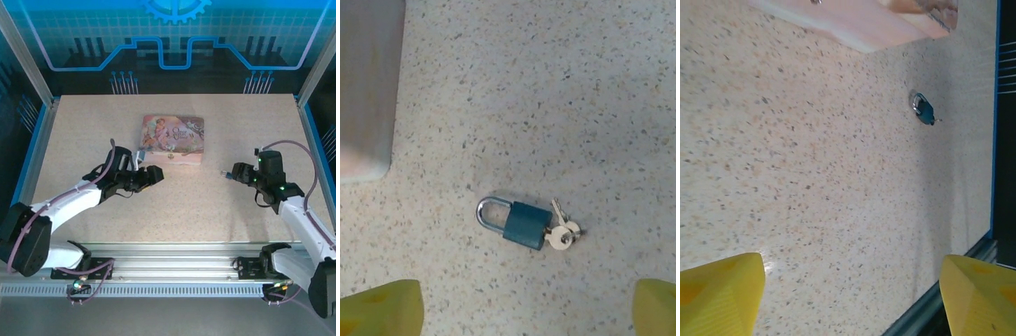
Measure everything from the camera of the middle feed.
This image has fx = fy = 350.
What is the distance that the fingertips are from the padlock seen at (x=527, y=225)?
Straight-line range from the fingertips to the padlock seen at (x=527, y=225): 11.8 cm.
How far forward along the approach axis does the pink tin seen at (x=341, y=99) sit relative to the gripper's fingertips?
Projected onto the approach axis, the distance from the fingertips to the pink tin seen at (x=341, y=99) comes to 15.0 cm.
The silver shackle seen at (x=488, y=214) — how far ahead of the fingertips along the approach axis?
For the fingertips to be even with the silver shackle seen at (x=488, y=214), the arm must advance 12.7 cm.
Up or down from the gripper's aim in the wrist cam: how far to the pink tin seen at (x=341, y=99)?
In the eye-in-hand camera, the up/down gap between the gripper's aim and the pink tin seen at (x=341, y=99) is 1.1 cm up.
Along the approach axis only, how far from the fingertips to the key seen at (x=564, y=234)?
The along-axis distance from the fingertips to the key seen at (x=564, y=234) works out to 10.5 cm.
